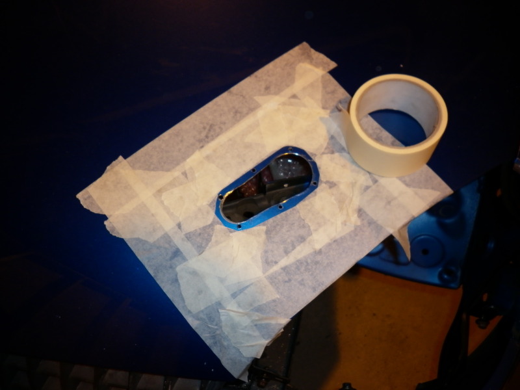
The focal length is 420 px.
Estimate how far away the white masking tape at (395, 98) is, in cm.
42.2
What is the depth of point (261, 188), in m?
0.43
